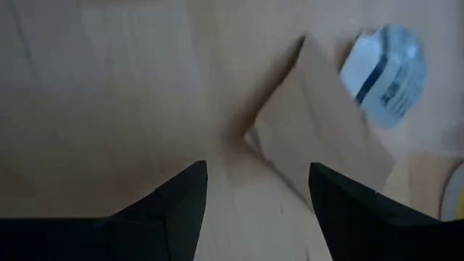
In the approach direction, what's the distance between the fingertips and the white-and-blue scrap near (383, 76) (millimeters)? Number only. 98
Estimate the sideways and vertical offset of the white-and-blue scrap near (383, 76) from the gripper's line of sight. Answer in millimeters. right 112; up 31
